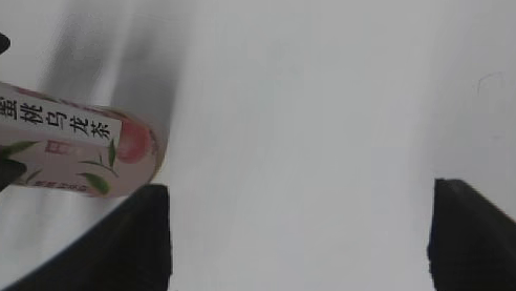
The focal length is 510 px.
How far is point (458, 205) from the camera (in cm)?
10.2
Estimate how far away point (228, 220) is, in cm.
34.3
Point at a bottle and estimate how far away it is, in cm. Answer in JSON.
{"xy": [90, 150], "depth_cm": 33.6}
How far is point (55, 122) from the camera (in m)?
0.313
